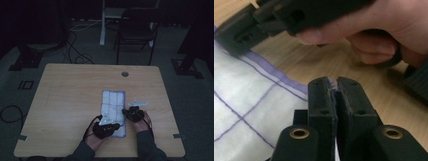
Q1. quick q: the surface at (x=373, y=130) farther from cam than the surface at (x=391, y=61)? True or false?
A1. false

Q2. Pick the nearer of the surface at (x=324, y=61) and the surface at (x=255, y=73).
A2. surface at (x=255, y=73)

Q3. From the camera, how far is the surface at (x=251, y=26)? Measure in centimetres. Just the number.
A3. 16

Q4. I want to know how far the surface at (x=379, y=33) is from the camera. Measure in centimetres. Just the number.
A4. 18

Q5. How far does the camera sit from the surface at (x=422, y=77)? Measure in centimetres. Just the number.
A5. 17

